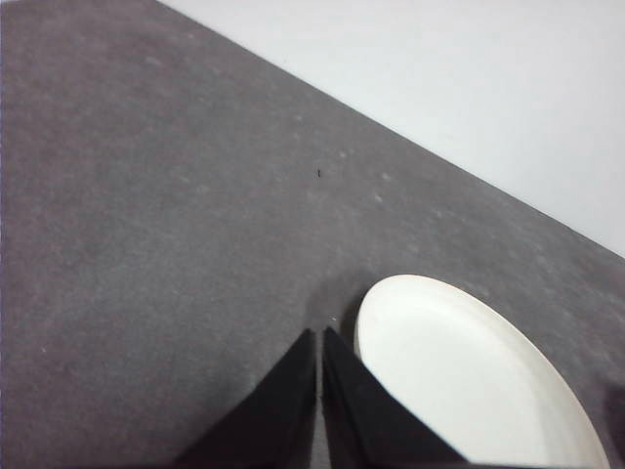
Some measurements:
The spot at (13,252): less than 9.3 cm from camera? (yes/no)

no

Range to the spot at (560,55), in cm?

It's roughly 65.6 cm from the lens.

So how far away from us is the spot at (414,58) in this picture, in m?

It's about 0.667 m away.

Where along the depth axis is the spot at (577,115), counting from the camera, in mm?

About 706 mm from the camera.

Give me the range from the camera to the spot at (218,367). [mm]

I'd estimate 239 mm.

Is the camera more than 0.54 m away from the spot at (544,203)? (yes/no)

yes

